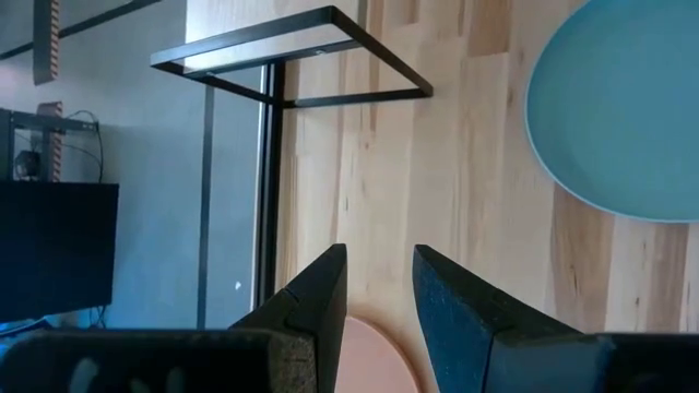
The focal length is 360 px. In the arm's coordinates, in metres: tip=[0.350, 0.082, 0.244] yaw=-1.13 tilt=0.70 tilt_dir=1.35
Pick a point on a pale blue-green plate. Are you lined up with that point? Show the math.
Pale blue-green plate: at (613, 110)
Where the gripper would land if it went straight down: (520, 232)
Error right in the image ≈ 0.072 m
Error up in the image ≈ 0.099 m
Image right, in the arm's axes = (cos(yaw), sin(yaw)) = (cos(-1.13), sin(-1.13)) = (0.427, -0.904)
Image up, in the arm's axes = (-sin(yaw), cos(yaw)) = (0.904, 0.427)
Move = error right × image right + error up × image up = 0.072 × (0.427, -0.904) + 0.099 × (0.904, 0.427) = (0.120, -0.023) m
New position = tip + move = (0.350, 0.082) + (0.120, -0.023) = (0.470, 0.059) m
Distance to move = √(0.120² + (-0.023)²) = 0.122 m
Lined up (within 0.02 m)? 0.122 ≥ 0.02, so no
